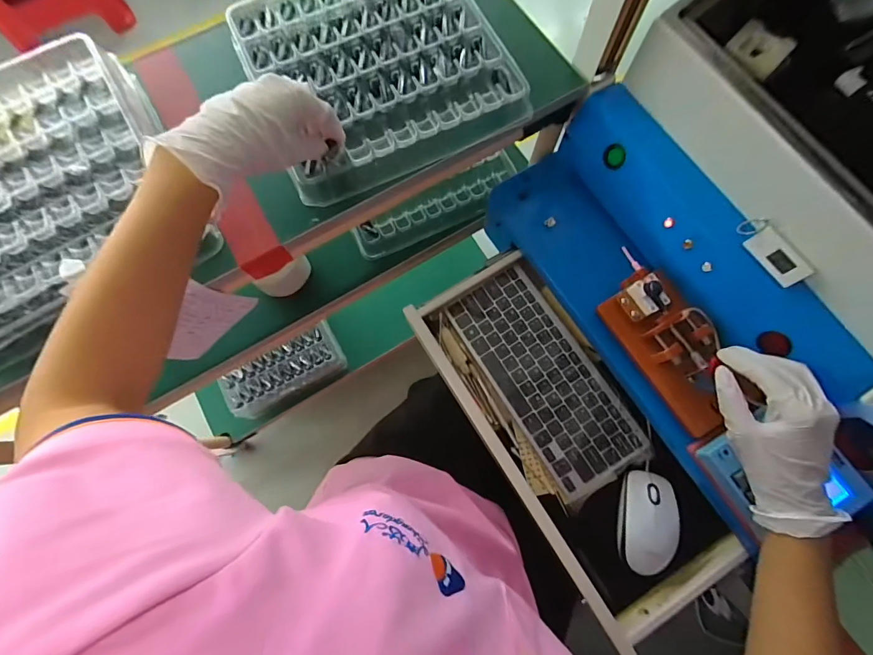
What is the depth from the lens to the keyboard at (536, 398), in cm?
49.4
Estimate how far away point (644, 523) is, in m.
0.420
